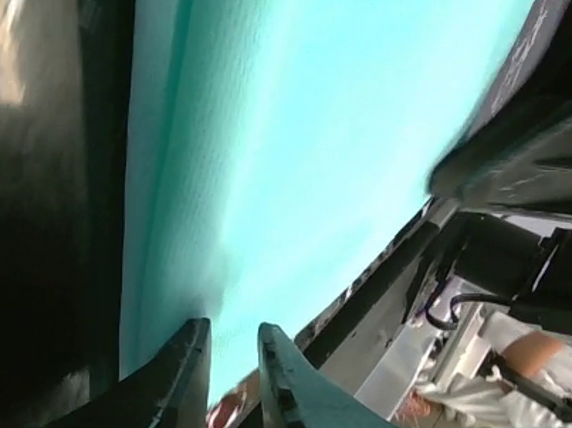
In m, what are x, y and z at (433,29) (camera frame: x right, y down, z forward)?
(0.047, -0.059, 0.188)

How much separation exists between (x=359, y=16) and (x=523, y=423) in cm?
157.3

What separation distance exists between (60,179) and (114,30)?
0.082 ft

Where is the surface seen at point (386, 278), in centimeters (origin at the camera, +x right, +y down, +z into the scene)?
(6.7, 4.4, 37.6)

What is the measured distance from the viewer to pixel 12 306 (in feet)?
0.29

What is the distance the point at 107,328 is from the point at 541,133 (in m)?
0.24

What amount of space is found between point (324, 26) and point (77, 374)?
9.5cm

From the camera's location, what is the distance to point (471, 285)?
52.9cm

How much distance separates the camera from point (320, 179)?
170 millimetres

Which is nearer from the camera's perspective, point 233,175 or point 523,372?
point 233,175

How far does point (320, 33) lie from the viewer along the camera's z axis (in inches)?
5.09

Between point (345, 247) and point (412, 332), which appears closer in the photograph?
point (345, 247)

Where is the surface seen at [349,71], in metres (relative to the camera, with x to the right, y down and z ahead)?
(0.017, -0.037, 0.152)

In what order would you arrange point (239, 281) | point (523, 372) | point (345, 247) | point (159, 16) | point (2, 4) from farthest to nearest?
point (523, 372) → point (345, 247) → point (239, 281) → point (159, 16) → point (2, 4)

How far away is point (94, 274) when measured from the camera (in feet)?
0.34

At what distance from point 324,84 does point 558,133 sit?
0.532 feet

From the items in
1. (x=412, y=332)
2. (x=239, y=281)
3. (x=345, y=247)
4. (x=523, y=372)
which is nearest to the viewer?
(x=239, y=281)

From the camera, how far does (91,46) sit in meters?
0.08

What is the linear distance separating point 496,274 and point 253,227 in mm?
385

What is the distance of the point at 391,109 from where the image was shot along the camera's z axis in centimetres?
19.3

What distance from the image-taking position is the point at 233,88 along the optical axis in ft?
0.34

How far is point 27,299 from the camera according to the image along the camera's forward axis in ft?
0.30

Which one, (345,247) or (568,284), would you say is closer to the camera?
(345,247)
